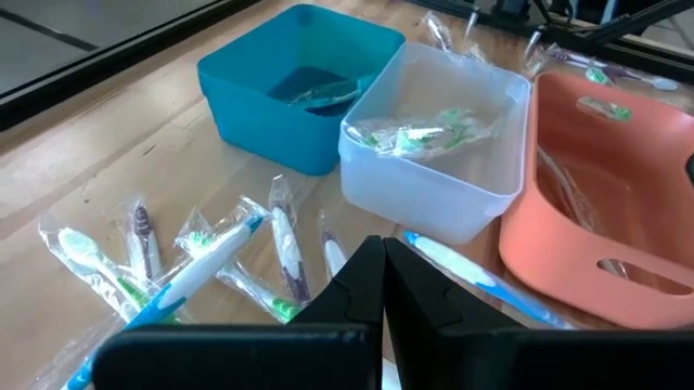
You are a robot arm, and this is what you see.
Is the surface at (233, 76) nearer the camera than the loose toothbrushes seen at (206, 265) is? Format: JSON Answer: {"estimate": false}
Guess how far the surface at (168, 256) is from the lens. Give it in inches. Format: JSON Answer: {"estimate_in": 8.9}
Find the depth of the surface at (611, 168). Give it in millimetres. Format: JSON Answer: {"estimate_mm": 349}
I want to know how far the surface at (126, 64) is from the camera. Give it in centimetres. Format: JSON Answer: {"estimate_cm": 36.6}
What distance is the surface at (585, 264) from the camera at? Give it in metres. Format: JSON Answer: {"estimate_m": 0.203}
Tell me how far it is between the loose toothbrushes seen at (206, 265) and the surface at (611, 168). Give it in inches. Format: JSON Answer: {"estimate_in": 15.0}
